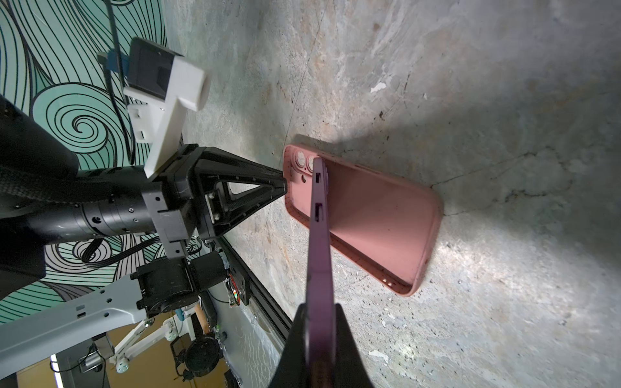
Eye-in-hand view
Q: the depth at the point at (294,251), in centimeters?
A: 26.2cm
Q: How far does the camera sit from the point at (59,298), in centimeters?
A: 54.6cm
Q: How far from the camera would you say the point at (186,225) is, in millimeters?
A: 169mm
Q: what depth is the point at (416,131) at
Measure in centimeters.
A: 13.0cm
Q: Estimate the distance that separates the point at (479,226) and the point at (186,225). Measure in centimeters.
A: 19.5cm
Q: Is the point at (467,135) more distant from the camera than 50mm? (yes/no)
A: yes
